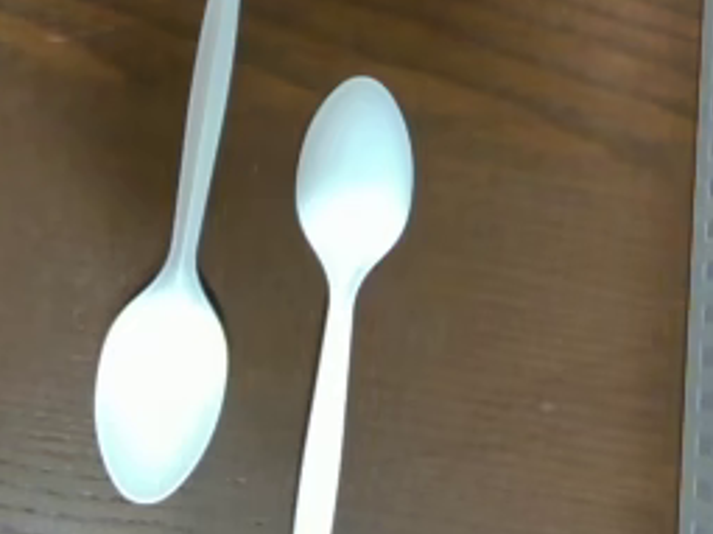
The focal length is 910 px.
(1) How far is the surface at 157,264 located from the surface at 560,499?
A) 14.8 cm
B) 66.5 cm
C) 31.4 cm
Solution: A
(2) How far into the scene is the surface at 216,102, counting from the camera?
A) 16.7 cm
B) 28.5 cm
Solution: B
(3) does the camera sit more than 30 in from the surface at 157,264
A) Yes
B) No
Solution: B
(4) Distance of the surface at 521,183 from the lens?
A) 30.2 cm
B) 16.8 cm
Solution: A
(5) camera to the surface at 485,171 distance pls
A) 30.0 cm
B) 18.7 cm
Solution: A
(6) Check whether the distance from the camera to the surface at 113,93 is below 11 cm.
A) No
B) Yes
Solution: A
